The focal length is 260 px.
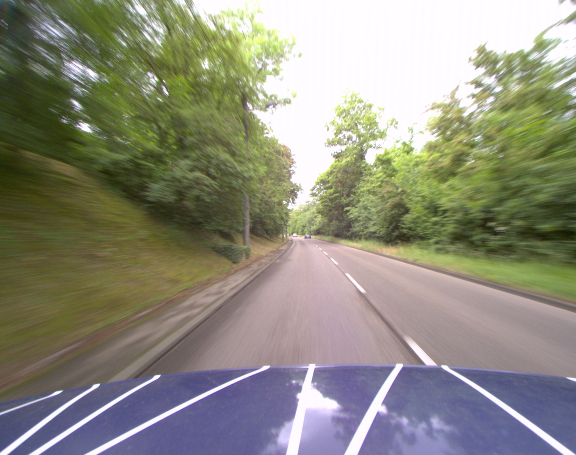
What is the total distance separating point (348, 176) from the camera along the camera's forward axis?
36891 mm

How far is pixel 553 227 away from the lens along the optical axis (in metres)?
6.10

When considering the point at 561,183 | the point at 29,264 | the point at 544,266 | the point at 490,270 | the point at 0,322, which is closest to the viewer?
the point at 0,322

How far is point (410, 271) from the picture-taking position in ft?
33.8

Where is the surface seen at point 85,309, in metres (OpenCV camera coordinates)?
(-3.36, 1.38, 4.67)

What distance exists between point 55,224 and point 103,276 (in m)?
2.07

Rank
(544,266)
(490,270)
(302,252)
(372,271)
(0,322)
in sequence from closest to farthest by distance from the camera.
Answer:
(0,322)
(544,266)
(490,270)
(372,271)
(302,252)

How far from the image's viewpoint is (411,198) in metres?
15.3

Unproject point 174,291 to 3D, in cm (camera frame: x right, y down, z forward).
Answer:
(-282, 163, 678)

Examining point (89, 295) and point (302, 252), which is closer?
point (89, 295)

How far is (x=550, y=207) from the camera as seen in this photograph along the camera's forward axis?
19.1 ft

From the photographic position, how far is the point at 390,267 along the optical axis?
1157 cm

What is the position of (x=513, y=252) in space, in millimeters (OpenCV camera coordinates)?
(7146, 782, 7480)

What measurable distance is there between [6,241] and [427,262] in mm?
12224

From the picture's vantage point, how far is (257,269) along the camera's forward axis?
38.9 ft

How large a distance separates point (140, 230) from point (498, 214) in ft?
39.4

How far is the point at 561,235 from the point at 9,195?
13264 millimetres

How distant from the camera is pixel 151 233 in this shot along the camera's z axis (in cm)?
964

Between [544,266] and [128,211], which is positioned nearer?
[544,266]

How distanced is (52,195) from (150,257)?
10.1 ft

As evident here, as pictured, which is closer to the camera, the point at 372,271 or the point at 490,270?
the point at 490,270

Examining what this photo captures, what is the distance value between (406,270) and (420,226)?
452 cm

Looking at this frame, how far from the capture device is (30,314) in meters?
4.10
